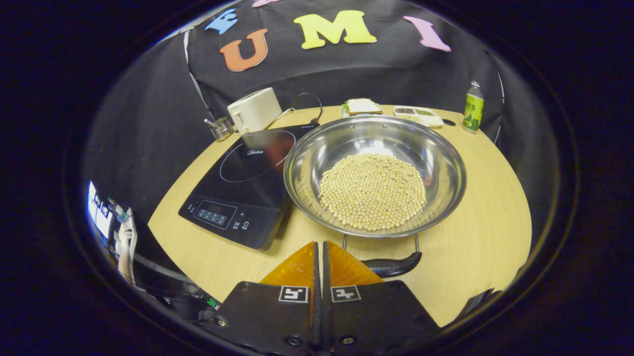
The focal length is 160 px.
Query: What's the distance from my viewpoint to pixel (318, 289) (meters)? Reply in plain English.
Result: Close to 0.072 m.
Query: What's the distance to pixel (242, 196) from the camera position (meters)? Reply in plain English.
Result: Its depth is about 0.248 m.
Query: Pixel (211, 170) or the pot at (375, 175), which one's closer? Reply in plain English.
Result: The pot at (375, 175).
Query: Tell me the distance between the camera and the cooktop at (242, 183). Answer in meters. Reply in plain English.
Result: 0.271 m or so.
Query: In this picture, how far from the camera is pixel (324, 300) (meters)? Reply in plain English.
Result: Roughly 0.062 m from the viewpoint.
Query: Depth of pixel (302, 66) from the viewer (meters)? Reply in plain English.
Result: I'd say 0.577 m.
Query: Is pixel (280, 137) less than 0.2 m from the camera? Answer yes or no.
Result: no
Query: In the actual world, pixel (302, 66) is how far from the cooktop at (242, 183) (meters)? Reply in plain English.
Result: Roughly 0.716 m in a straight line.
